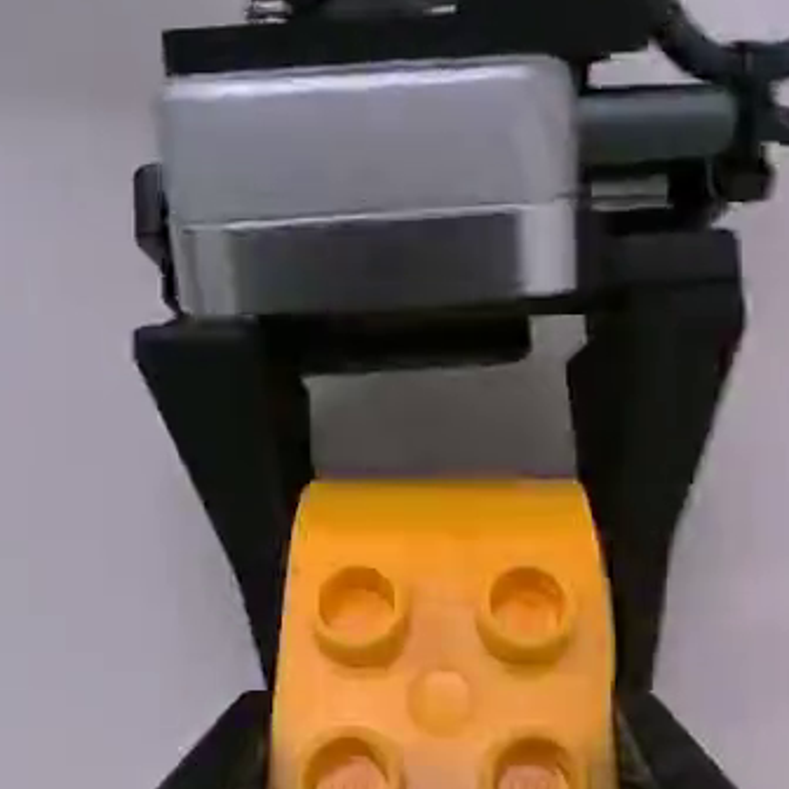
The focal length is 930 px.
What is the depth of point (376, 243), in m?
0.096
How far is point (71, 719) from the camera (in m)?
0.183
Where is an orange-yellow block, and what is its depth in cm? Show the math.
Location: (444, 783)
Opposite edges: (273, 717), (609, 717)
Apparent span = 609 - 273 = 336 px
Real span: about 3.1 cm
Distance = focal length * real span / apparent span = 930 * 3.1 / 336 = 8.6 cm
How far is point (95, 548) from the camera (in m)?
0.205
